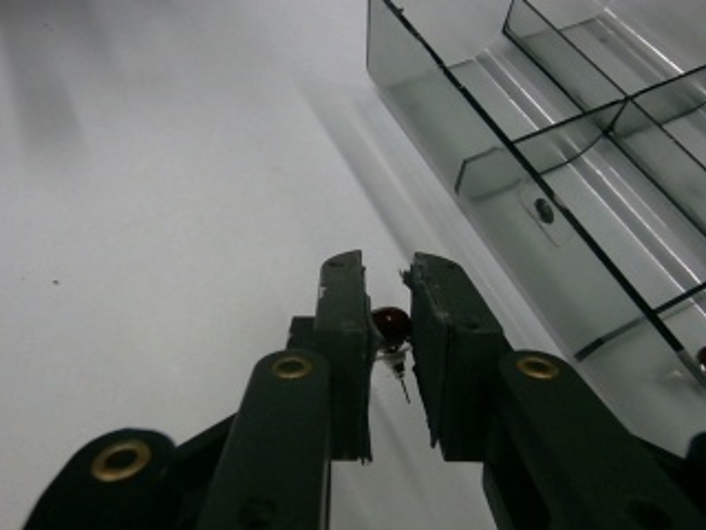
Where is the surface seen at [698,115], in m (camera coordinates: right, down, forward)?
(0.129, -0.056, 0.179)

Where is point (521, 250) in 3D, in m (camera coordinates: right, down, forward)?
(0.045, -0.004, 0.127)

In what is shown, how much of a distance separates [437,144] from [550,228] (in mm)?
51

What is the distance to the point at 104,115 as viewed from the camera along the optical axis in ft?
0.588

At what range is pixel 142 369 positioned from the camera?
0.134m

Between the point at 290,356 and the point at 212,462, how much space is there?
1.8cm

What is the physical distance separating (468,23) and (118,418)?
200mm

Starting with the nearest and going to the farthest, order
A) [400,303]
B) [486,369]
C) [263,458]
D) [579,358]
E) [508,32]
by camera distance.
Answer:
[263,458] < [486,369] < [579,358] < [400,303] < [508,32]

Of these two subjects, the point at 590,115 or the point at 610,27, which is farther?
the point at 610,27

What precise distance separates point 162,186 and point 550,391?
5.63 inches

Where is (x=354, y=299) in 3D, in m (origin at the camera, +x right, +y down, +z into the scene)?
(0.000, 0.006, 0.084)

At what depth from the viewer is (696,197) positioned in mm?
161

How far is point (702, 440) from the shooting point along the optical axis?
60mm

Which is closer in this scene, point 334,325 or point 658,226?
point 334,325

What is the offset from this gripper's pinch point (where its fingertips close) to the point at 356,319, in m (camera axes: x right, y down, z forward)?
(-0.007, 0.000, -0.034)

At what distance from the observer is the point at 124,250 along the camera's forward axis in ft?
0.499

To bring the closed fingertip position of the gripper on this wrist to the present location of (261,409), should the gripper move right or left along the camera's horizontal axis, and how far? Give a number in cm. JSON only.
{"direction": "left", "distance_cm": 1.9}

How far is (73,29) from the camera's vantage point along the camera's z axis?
0.663ft

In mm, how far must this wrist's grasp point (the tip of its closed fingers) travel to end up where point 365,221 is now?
51

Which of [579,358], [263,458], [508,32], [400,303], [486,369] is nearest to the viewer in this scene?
[263,458]

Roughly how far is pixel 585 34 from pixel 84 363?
0.738 ft

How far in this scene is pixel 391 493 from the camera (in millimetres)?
121

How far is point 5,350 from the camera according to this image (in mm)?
136

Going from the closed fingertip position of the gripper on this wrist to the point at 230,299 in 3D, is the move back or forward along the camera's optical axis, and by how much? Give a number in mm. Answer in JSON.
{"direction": "forward", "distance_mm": 32}

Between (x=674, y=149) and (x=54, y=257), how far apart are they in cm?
21.4

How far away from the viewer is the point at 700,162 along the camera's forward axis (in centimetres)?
16.9

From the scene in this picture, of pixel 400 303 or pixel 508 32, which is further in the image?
pixel 508 32
